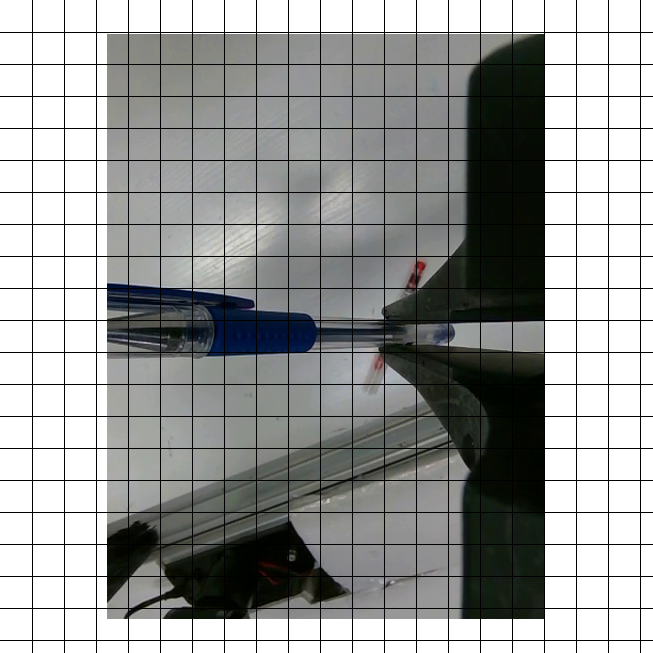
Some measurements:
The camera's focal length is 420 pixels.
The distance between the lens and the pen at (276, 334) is 10.2cm.
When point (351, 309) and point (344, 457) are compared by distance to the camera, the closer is point (351, 309).
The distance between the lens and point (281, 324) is 10.3cm.
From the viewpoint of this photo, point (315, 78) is 33.9cm away.
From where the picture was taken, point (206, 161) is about 37.6cm away.
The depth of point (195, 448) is 49.2cm.
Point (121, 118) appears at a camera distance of 37.4cm.
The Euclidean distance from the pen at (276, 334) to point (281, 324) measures 0.3cm.
